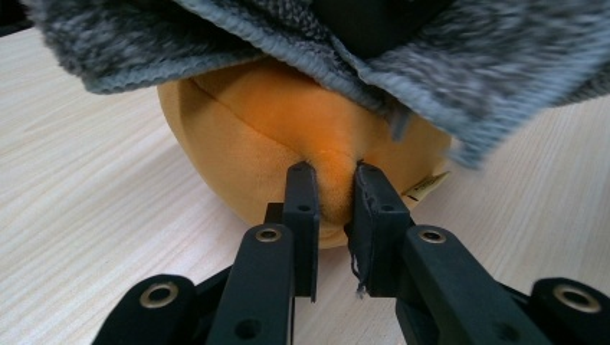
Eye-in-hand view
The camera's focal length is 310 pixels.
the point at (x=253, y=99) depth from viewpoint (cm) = 11.3
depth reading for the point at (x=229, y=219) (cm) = 17.7
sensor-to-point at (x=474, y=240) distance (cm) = 17.0
